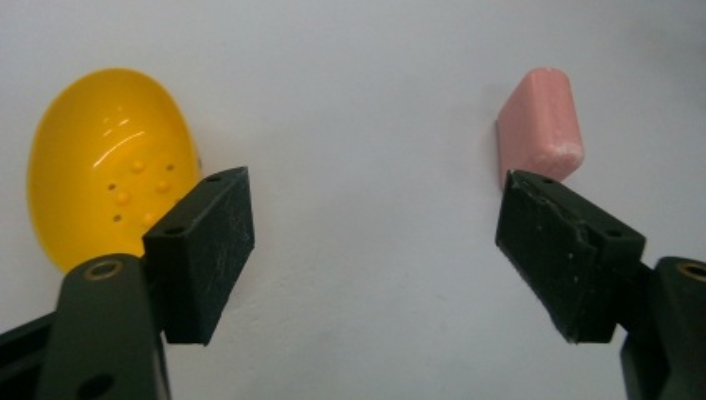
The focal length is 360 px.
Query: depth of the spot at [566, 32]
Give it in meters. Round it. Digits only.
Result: 0.34
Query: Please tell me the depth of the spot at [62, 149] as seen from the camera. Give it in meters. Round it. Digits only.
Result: 0.18
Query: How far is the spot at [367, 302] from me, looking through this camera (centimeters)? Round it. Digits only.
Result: 21
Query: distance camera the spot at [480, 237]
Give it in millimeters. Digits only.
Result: 233
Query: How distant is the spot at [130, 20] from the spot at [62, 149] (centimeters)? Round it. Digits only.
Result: 17
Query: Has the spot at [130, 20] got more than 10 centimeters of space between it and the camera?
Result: yep
